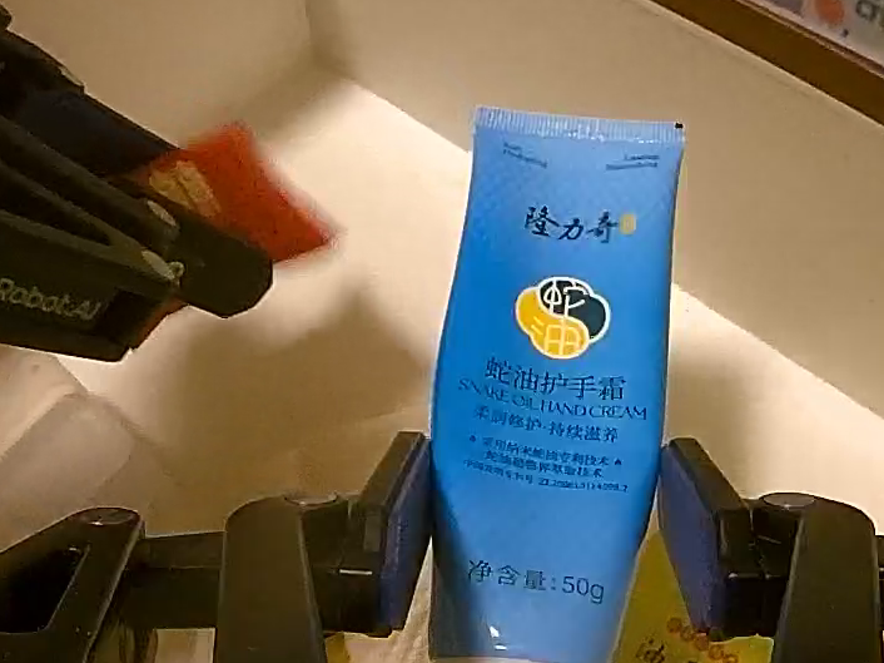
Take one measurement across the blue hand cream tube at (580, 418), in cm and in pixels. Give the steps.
True span ≈ 3.1 cm
Edge pixels: (433, 408), (661, 425)
Span in pixels = √((661 - 433)² + (425 - 408)²) = 229 px
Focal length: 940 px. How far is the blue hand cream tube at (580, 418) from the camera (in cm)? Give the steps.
Distance from the camera = focal length × true span / span in pixels = 940 × 3.1 / 229 = 12.7 cm
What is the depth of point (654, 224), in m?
0.135
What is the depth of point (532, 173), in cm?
13.9
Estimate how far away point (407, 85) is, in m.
0.320
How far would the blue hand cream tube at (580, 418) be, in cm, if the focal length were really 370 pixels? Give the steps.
Distance from the camera = focal length × true span / span in pixels = 370 × 3.1 / 229 = 5.0 cm
